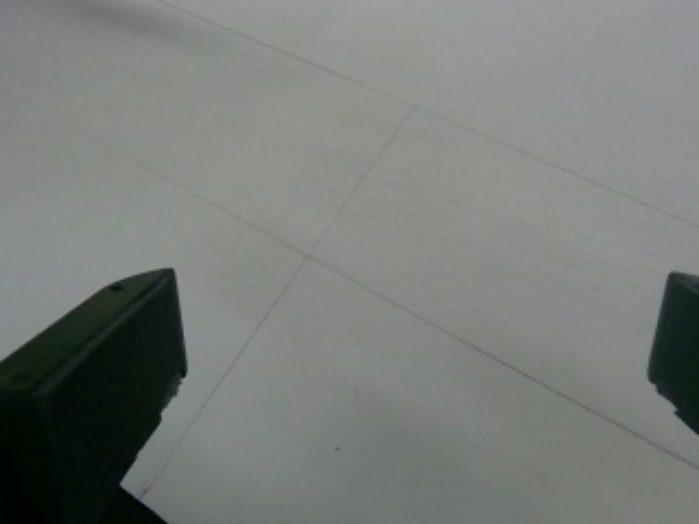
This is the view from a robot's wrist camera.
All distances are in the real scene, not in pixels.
The distance from the point at 357,400 to the point at 36,110 is 222 mm.
The camera is separated from the point at 186,380 by 188 mm.
The camera's distance to the point at 295,295 comes out to 198 mm.
In this image, the depth of the point at 357,400 is roughly 179 mm.
The point at 566,501 has a depth from the camera of 159 mm.
The 3D distance between the point at 295,295 and the point at 566,501 comes to 125 mm.
